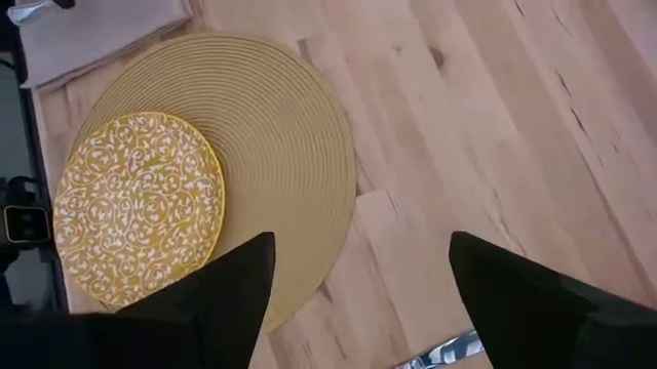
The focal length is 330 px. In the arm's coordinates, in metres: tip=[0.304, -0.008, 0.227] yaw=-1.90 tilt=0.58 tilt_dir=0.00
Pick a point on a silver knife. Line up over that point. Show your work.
Silver knife: pixel (464, 346)
Spot straight below the gripper: (389, 247)
Error right in the image ≈ 0.066 m
Error up in the image ≈ -0.092 m
Image right, in the arm's axes = (cos(yaw), sin(yaw)) = (cos(-1.90), sin(-1.90)) = (-0.323, -0.946)
Image up, in the arm's axes = (-sin(yaw), cos(yaw)) = (0.946, -0.323)
Move = error right · image right + error up · image up = 0.066 · (-0.323, -0.946) + (-0.092) · (0.946, -0.323) = (-0.108, -0.033) m
Goal = tip + move = (0.304, -0.008) + (-0.108, -0.033) = (0.196, -0.041) m
Length of the move = √((-0.108)² + (-0.033)²) = 0.113 m
Lined up already (within 0.02 m)? 0.113 ≥ 0.02, so no
